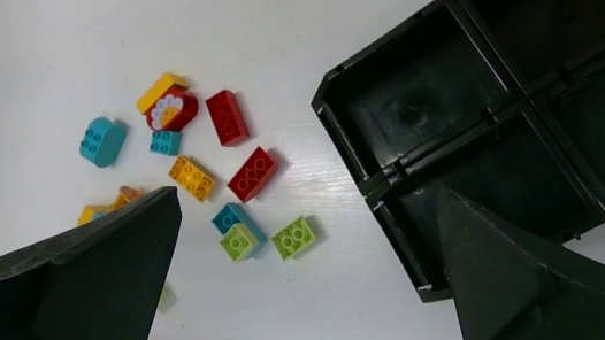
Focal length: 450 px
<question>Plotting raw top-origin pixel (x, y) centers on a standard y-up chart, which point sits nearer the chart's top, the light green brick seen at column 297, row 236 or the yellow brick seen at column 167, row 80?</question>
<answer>The light green brick</answer>
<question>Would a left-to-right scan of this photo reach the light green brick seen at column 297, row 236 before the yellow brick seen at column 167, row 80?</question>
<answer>No</answer>
